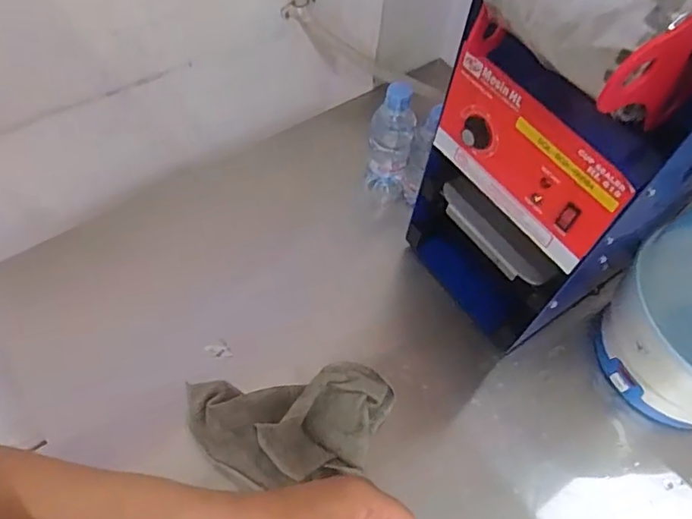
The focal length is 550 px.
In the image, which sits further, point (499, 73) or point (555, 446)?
point (555, 446)

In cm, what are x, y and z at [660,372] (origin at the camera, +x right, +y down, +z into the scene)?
(35.1, 12.6, 61.6)

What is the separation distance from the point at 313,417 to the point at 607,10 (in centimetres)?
47.3

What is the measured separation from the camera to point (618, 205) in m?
0.434

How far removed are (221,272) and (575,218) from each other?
21.08 inches

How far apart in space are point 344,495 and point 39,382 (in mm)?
588

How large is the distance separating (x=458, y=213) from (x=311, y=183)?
0.292 meters

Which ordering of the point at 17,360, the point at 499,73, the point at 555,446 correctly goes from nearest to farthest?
the point at 499,73 < the point at 17,360 < the point at 555,446

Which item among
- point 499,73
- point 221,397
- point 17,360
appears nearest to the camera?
point 499,73

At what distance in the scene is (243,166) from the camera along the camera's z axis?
865 millimetres

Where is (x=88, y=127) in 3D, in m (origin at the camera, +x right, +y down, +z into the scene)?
(-0.379, -0.193, 0.811)

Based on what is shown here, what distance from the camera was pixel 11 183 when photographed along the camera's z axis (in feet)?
2.714

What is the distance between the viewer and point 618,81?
310 millimetres

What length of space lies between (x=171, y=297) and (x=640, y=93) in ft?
2.213

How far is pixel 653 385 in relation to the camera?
24.74 inches

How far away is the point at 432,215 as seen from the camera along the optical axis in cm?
69.2

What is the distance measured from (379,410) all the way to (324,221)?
0.322 metres

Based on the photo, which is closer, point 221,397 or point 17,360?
point 221,397

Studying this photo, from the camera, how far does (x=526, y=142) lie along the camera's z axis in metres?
0.483

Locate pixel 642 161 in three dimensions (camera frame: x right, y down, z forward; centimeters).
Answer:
(23.8, -7.9, 44.4)

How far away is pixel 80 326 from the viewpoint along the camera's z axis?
0.782 m

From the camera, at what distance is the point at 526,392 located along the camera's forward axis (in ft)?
2.826
